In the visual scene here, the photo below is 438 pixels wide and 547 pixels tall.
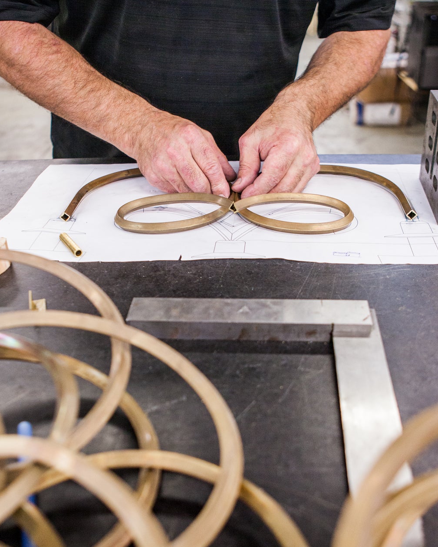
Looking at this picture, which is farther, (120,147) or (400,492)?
(120,147)

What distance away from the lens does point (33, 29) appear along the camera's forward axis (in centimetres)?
96

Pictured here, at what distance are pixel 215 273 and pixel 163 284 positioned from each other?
0.07 meters

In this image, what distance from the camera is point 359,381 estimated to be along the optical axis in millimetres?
521

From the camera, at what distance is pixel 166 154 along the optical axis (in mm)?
876

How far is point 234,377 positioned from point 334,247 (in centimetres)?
30

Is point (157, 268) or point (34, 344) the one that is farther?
point (157, 268)

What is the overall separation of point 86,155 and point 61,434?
3.05 feet

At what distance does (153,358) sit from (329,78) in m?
0.77

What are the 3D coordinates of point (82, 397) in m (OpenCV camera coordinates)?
(-0.12, 0.11, 0.51)

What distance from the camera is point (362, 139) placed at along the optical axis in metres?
3.09

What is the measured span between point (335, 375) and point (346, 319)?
58mm

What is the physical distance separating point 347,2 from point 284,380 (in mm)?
910

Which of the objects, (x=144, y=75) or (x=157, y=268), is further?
(x=144, y=75)

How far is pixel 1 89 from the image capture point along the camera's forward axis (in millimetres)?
4195

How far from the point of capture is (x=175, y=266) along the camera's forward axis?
727 mm

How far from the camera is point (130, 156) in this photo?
981 mm

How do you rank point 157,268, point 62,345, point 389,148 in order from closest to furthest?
point 62,345 < point 157,268 < point 389,148

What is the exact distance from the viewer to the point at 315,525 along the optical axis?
41 centimetres

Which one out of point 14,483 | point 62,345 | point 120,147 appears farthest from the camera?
point 120,147

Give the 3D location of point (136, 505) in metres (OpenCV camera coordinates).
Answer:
(-0.04, 0.12, 0.30)

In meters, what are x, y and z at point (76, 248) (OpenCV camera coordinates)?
(-0.19, -0.03, 0.75)

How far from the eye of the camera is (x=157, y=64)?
3.47 ft
